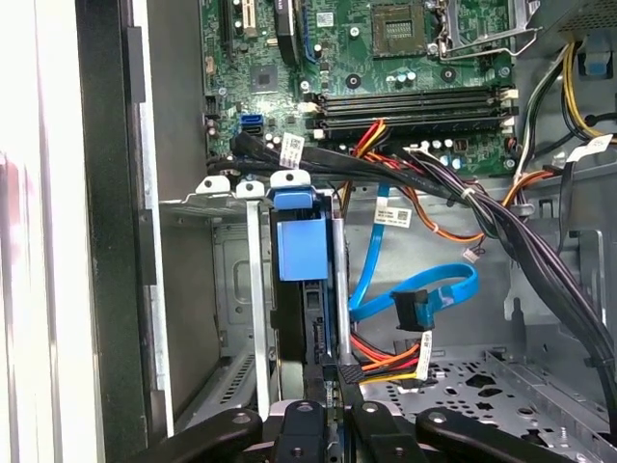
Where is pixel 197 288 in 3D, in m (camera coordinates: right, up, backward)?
(-0.077, -0.037, -0.269)

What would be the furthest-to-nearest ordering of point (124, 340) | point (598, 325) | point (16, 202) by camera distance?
point (16, 202) > point (598, 325) > point (124, 340)

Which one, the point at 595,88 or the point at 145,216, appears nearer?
the point at 145,216

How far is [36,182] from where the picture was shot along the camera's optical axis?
1.105 feet

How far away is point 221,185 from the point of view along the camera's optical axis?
169 millimetres

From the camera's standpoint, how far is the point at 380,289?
32.5 centimetres

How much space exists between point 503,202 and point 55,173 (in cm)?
37.5

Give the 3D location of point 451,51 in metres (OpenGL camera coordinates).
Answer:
(0.114, 0.144, -0.298)

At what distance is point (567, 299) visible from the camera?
0.19 meters

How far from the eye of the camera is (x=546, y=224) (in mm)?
247

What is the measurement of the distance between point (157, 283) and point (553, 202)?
24.0 centimetres

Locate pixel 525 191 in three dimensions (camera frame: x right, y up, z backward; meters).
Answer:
(0.161, 0.032, -0.279)

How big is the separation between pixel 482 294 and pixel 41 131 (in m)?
0.41

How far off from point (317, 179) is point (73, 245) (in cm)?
23.4

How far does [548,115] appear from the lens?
0.30 meters

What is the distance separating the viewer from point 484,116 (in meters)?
0.29

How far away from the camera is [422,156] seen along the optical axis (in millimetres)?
267

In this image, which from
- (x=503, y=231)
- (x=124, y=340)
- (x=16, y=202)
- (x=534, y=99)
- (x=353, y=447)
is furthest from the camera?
(x=16, y=202)

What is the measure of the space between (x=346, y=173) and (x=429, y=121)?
10.2cm

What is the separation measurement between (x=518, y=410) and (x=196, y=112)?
29.1cm

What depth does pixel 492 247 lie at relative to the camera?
0.32m

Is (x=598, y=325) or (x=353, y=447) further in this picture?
(x=598, y=325)

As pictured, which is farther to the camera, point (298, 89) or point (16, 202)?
point (16, 202)
